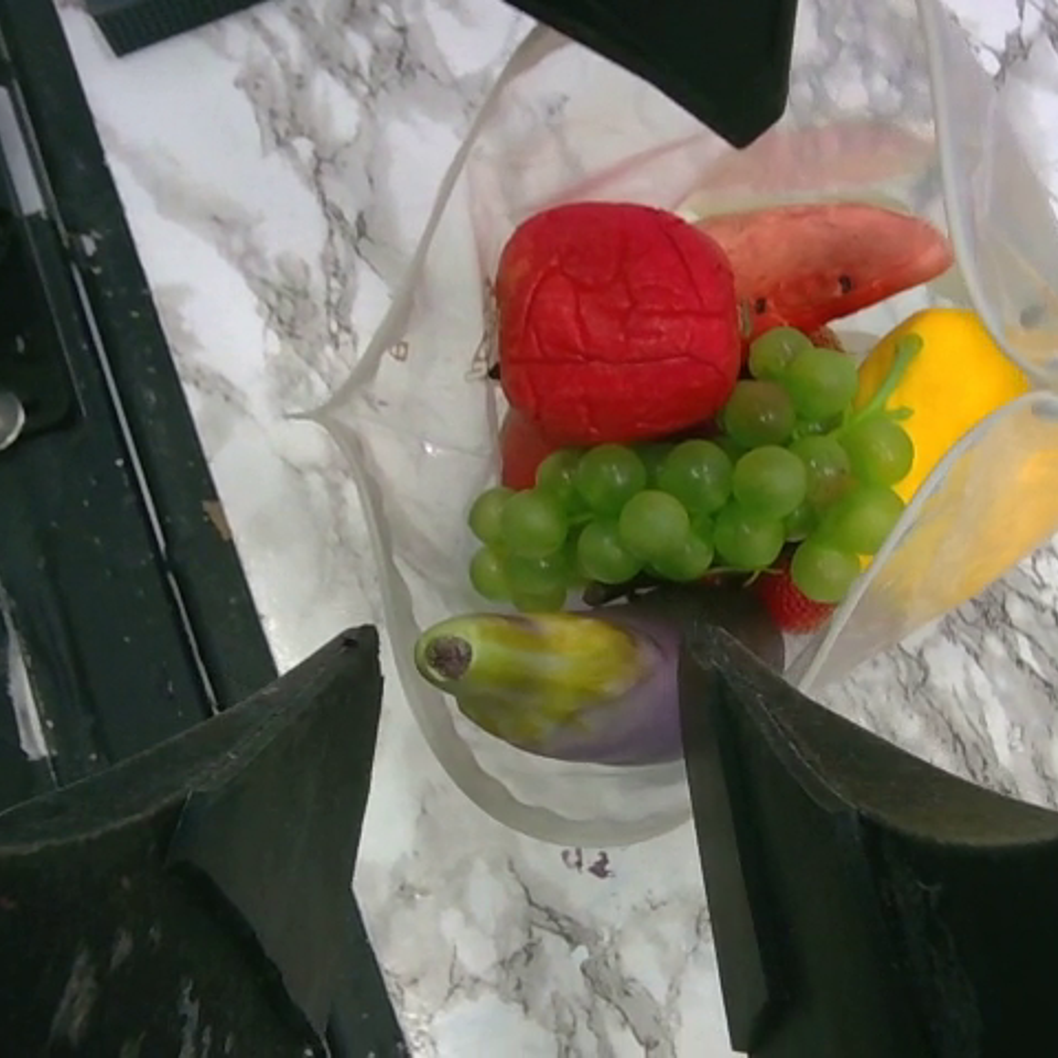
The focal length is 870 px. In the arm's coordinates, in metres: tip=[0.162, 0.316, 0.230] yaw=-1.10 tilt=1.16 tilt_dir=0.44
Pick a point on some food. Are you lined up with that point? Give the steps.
Food: pixel (616, 296)
Where the gripper would land if lowered straight down: (532, 648)
Gap right in the image ≈ 0.021 m
Gap up in the image ≈ 0.090 m
Image right, in the arm's axes = (cos(yaw), sin(yaw)) = (cos(-1.10), sin(-1.10)) = (0.454, -0.891)
Image up, in the arm's axes = (-sin(yaw), cos(yaw)) = (0.891, 0.454)
Move = gap right · image right + gap up · image up = 0.021 · (0.454, -0.891) + 0.090 · (0.891, 0.454) = (0.090, 0.022) m
New position = tip + move = (0.162, 0.316) + (0.090, 0.022) = (0.252, 0.338) m
Distance to move = √(0.090² + 0.022²) = 0.093 m
Lined up (within 0.02 m)? 0.093 ≥ 0.02, so no
